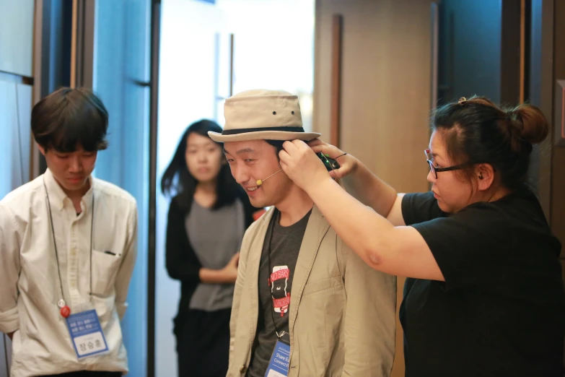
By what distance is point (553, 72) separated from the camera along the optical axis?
90.1 inches

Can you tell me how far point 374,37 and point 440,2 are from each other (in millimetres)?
423

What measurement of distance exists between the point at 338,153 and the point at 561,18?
4.59 ft

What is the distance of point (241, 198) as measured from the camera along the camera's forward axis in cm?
289

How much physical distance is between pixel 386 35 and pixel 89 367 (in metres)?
2.43

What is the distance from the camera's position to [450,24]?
3049mm

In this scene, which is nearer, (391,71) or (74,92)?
(74,92)

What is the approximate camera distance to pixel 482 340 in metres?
1.31

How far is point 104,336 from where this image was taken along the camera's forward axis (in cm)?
200

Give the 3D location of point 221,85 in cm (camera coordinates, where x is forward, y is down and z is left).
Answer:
(319, -62, 37)

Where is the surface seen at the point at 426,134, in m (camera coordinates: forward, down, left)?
(3.19, -0.32, -0.86)

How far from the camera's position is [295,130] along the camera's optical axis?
1558 millimetres

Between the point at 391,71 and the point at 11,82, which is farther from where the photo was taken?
the point at 391,71

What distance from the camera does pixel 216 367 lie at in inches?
106

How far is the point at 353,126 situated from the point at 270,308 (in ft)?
6.19

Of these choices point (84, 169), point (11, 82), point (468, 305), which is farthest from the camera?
point (11, 82)

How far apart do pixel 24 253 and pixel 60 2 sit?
1419mm

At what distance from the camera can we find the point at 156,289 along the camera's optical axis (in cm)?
318

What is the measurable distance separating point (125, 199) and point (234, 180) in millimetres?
732

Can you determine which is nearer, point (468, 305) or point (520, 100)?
point (468, 305)

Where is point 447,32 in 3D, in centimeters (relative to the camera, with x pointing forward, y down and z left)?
(306, -90, -95)

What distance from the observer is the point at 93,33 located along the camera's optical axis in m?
2.71

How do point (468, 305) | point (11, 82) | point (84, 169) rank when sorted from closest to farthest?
point (468, 305)
point (84, 169)
point (11, 82)
